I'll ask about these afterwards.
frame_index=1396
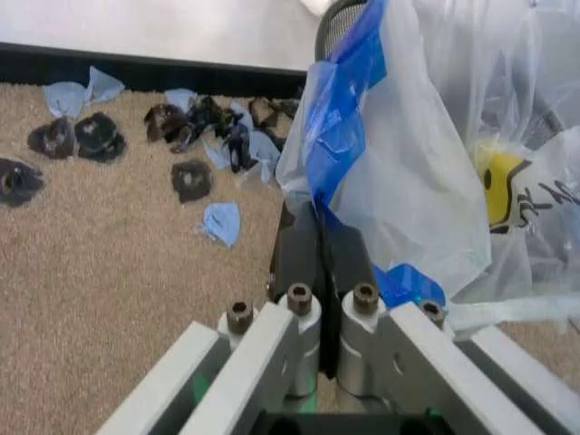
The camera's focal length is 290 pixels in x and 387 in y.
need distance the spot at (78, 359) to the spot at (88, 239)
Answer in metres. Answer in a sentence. They're about 0.116 m apart.
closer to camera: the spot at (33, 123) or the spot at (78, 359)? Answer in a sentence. The spot at (78, 359) is closest.
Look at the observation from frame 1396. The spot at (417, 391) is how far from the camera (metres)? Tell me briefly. Depth: 0.068 m.
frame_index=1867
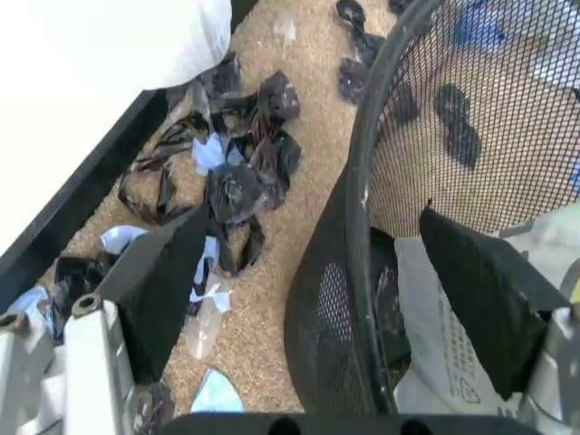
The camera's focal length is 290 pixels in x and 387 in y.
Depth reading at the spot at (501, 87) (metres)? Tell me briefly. Looks like 0.485 m.
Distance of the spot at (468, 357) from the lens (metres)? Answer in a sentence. The depth is 0.209 m.
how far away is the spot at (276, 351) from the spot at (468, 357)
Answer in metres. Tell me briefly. Straight line: 0.192 m.
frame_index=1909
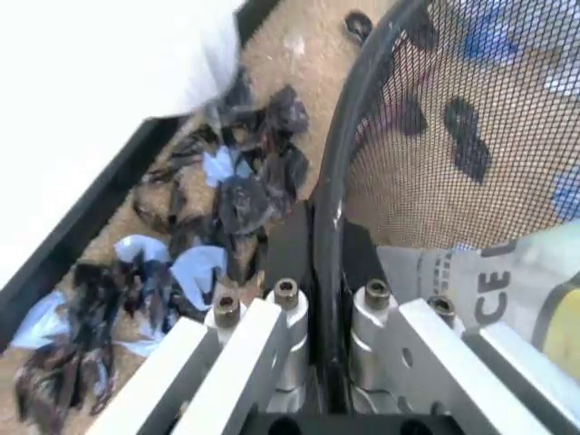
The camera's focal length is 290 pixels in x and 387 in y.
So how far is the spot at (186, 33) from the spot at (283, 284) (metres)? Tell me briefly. Looks like 0.094 m.
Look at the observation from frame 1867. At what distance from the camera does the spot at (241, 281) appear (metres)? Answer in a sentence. The spot at (241, 281) sits about 0.342 m away.
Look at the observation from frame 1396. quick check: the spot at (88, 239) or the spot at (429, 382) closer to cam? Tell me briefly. the spot at (429, 382)
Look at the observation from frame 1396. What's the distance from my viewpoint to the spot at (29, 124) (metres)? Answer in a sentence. Its depth is about 0.427 m.
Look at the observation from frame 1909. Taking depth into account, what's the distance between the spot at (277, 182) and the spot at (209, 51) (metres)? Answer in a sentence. They're about 0.238 m apart.
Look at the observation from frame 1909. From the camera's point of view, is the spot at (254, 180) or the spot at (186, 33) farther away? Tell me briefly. Probably the spot at (254, 180).
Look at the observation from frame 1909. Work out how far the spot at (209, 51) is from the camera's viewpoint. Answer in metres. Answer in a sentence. It's roughly 0.139 m from the lens.
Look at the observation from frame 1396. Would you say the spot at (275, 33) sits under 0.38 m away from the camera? No
